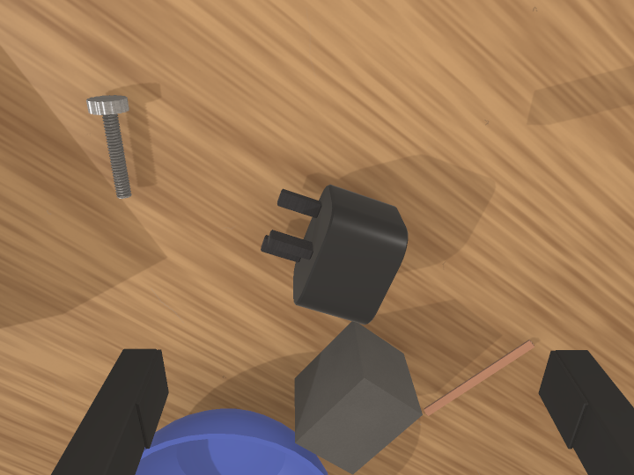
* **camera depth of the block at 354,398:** 8 inches
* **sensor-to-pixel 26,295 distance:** 9 inches
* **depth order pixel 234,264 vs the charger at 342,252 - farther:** pixel 234,264
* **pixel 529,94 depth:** 8 inches
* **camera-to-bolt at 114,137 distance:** 8 inches
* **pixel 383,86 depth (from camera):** 8 inches
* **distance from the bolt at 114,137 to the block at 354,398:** 6 inches
